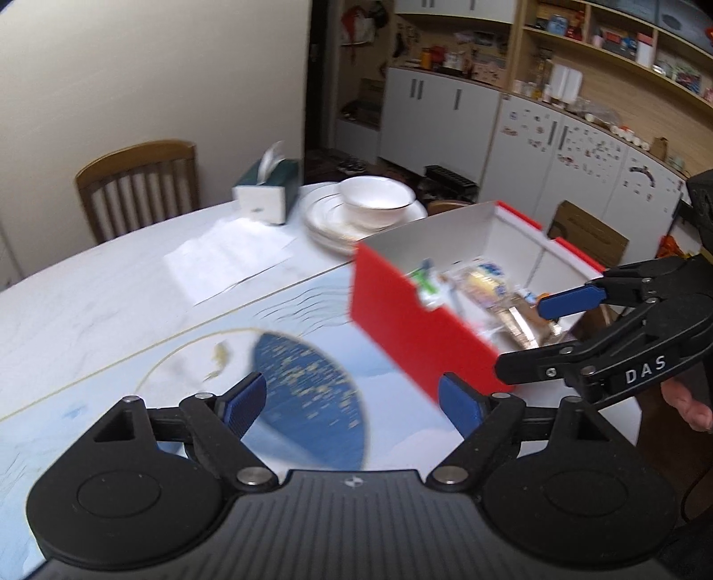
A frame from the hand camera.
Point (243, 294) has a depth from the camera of 42.8 centimetres.
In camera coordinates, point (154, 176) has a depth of 98.8 centimetres.
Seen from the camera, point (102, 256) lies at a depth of 46.3 centimetres.
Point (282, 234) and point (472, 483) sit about 52.4 centimetres from each other.
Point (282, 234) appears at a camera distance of 54.1 centimetres.
